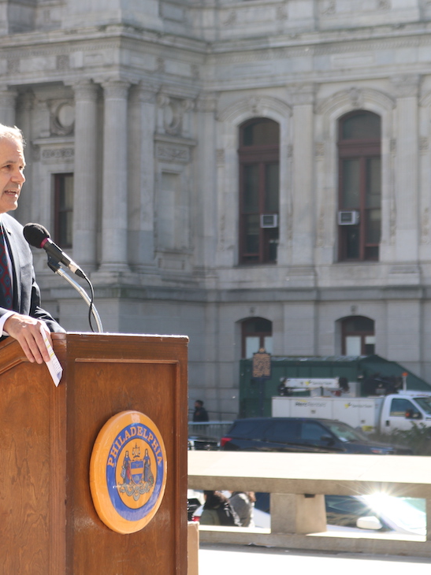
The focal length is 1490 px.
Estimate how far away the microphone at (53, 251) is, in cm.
635.4
